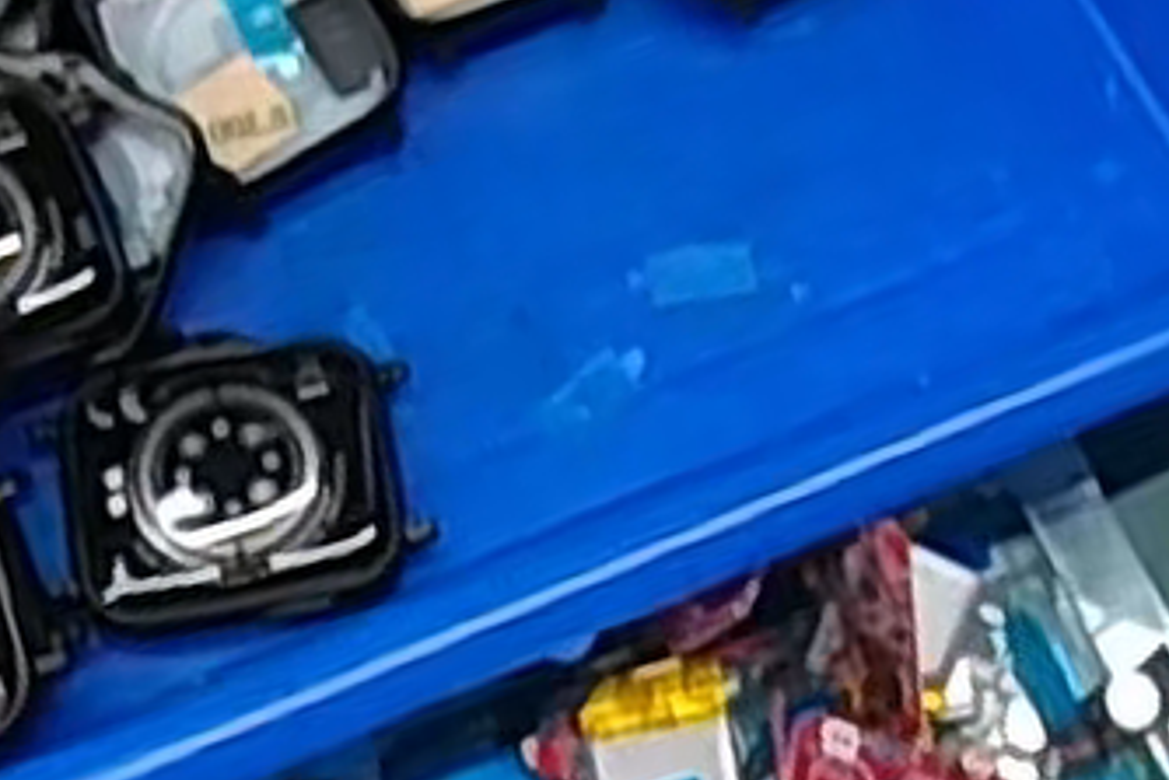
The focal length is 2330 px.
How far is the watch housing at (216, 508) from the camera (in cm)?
29.7
